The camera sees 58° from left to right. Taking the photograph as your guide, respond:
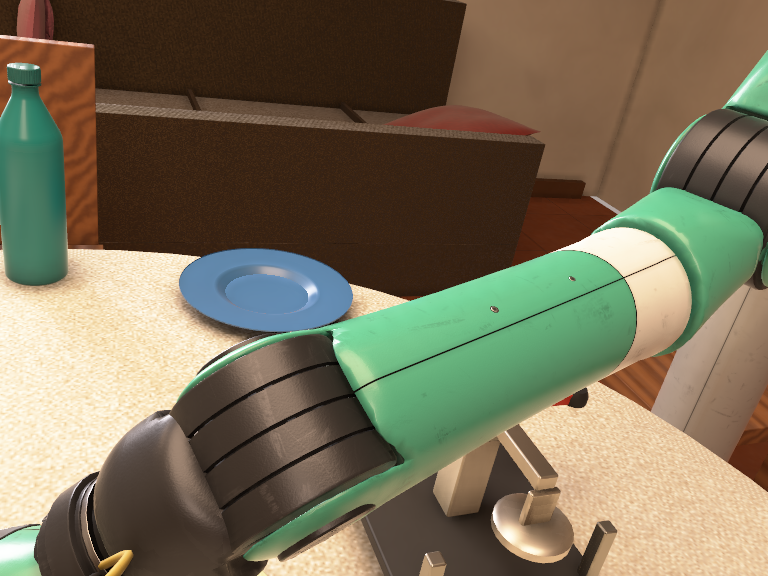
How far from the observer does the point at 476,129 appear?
266.3 centimetres

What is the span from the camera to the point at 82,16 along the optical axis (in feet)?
8.312

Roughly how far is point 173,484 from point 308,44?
2838 millimetres

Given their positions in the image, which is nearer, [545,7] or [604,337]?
[604,337]

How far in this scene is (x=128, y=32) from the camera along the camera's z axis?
102.77 inches

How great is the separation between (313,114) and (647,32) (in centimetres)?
205.2

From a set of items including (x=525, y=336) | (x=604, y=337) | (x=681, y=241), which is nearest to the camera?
(x=525, y=336)

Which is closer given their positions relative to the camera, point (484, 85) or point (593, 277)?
point (593, 277)

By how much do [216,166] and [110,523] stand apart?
1.974m

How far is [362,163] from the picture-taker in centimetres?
228.8

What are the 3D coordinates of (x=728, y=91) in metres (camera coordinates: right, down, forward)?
(1.647, -0.940, 3.314)

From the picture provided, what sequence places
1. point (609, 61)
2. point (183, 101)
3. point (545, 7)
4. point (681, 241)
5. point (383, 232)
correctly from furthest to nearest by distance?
point (609, 61), point (545, 7), point (183, 101), point (383, 232), point (681, 241)

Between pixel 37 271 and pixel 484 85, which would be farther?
pixel 484 85

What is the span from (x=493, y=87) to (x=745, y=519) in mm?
3206

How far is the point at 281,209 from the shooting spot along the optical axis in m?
2.268

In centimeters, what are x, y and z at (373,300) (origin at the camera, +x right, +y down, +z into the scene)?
(-1.4, 1.7, 93.8)

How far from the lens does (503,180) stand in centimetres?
251.4

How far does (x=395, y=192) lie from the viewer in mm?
2384

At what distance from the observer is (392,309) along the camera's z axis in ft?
1.001

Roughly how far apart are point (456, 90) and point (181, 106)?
148.8 cm

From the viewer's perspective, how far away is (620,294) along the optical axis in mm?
356

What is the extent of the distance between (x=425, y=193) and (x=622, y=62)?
6.618 ft

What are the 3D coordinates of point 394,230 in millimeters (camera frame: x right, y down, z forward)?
(37, -204, 2458)
